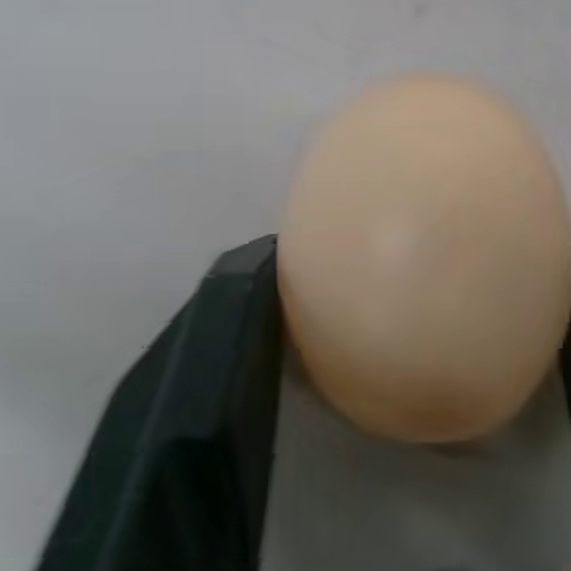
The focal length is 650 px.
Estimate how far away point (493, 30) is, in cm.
12.2
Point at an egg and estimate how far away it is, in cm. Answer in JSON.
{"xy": [427, 234], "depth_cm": 7.2}
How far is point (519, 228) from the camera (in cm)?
7.5
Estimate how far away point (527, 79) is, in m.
0.119
